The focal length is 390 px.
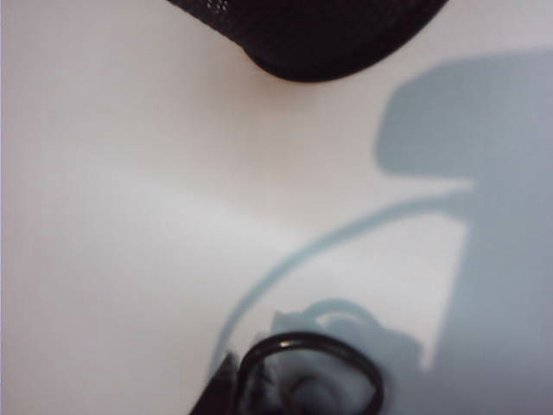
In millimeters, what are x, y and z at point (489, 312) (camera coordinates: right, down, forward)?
(47, 24, 90)

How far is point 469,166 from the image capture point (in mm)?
95

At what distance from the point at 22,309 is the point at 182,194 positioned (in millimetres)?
144

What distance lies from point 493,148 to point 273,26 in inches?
2.37

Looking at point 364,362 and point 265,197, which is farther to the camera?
point 265,197

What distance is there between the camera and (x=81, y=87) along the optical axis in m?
0.205

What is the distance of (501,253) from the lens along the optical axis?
90 millimetres

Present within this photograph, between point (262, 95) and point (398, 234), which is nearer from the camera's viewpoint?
point (398, 234)

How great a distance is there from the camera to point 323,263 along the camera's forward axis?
4.55 inches

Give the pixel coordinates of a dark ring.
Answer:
(310,374)

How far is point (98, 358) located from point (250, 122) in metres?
0.127

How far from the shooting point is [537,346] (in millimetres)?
84

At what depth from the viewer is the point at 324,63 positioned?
11.5 centimetres

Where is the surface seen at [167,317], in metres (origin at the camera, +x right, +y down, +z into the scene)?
(-0.044, 0.043, 0.153)

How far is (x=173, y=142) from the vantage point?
0.159 m

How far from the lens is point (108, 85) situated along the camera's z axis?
0.190m

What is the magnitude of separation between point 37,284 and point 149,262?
0.097m

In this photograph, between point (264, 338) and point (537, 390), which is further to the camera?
point (264, 338)
